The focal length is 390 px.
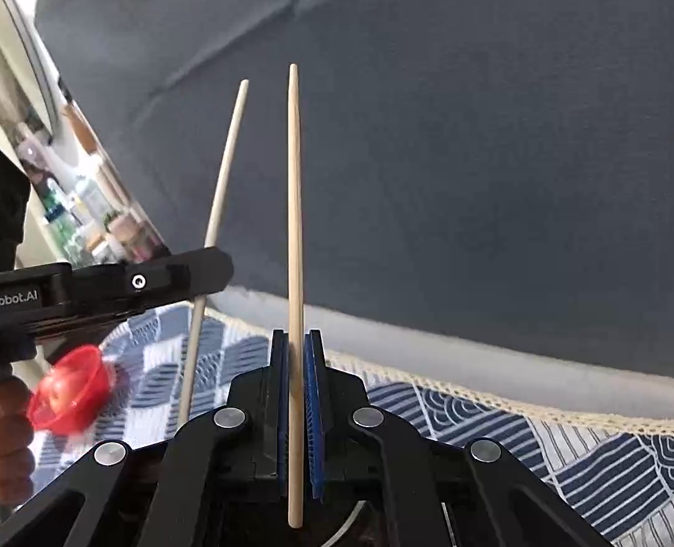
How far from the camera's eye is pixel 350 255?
0.351 meters

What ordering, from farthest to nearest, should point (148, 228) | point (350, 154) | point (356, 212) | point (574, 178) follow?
point (148, 228)
point (356, 212)
point (350, 154)
point (574, 178)

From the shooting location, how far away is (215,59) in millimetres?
267

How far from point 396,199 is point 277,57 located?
131 mm

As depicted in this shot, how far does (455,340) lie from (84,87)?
25.12 inches

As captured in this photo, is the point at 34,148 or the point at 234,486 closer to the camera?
the point at 234,486

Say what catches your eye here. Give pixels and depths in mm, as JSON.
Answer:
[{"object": "red plastic cup", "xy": [70, 388], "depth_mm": 438}]

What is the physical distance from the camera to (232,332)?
515mm

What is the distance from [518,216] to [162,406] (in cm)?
45.4

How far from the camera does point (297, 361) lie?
0.409ft

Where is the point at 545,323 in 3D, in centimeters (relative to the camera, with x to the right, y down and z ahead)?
(15.8, 3.9, 26.0)

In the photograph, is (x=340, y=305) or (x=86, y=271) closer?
(x=86, y=271)

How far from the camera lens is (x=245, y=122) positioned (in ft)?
0.995

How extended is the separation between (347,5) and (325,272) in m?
0.271

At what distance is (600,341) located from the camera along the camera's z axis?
234 mm

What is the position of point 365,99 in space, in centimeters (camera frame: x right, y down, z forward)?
(2.0, -10.7, 22.1)

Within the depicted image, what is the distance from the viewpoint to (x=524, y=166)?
189mm

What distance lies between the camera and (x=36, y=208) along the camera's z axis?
98.9cm
